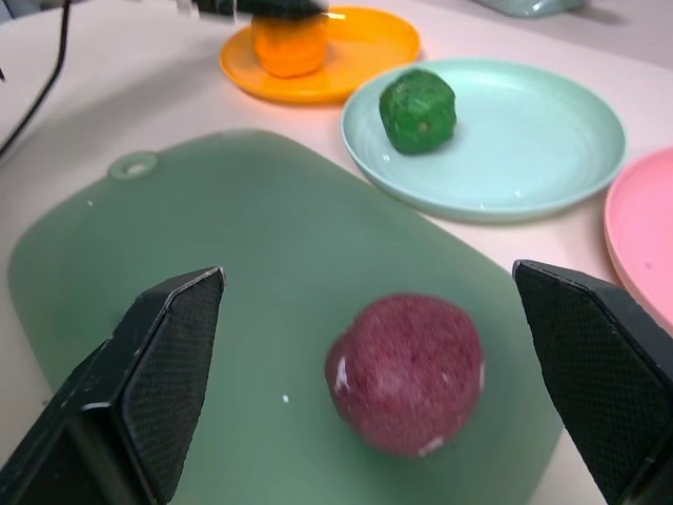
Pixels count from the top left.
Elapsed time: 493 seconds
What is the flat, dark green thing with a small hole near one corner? A flexible cutting mat
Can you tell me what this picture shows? Black gripper fingers are on either side of a round maroon object on a green mat, with colorful plates nearby, two of them holding a green and an orange object.
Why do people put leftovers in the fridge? The cold slows the growth of bacteria, so the food stays safe to eat for longer.
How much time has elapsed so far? So far, 493 seconds have elapsed.
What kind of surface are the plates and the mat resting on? They are resting on a smooth, pale white or cream tabletop.
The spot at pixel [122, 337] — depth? Approx. 0.064 m.
